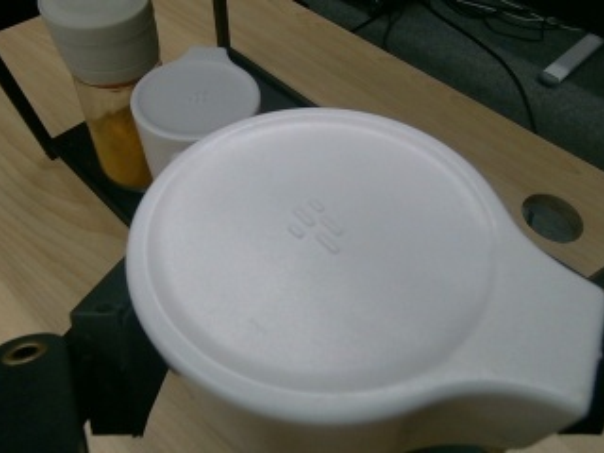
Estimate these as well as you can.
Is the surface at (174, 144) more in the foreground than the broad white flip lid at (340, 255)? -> No
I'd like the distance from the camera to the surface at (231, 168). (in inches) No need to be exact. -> 3 inches
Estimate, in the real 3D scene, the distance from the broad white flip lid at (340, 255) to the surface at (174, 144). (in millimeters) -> 136 millimeters
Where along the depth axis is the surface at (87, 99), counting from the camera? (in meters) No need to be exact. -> 0.24 meters
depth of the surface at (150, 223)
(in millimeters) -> 60 millimeters
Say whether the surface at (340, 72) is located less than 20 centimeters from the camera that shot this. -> No
